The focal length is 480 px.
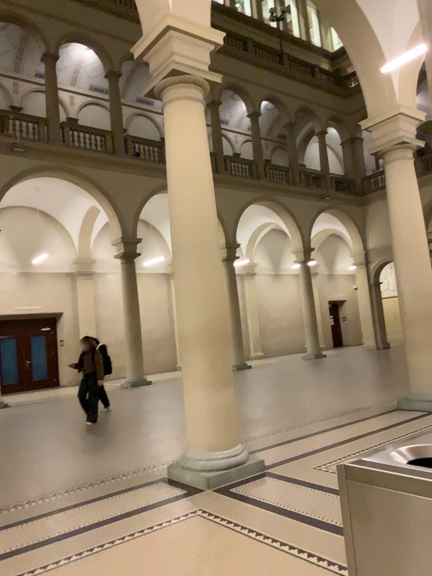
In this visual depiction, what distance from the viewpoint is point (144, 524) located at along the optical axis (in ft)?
12.1

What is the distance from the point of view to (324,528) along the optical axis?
334 cm

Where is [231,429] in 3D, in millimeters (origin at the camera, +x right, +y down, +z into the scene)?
(169, 1494, 4840)

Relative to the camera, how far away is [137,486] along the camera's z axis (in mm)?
4543

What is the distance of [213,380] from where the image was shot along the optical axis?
4766mm

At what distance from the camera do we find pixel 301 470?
15.1 ft

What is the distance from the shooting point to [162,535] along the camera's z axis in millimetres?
3453

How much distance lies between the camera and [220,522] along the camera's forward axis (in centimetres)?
361

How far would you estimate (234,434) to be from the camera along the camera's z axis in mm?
4883

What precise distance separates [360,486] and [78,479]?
406 cm

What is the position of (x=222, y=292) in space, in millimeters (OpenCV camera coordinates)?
(80, 110, 4922)

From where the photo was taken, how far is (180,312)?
16.0 ft

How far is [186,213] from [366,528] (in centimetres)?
390

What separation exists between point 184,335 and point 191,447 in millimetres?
1170

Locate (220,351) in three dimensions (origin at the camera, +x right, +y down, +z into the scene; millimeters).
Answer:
(55, 695, 4812)
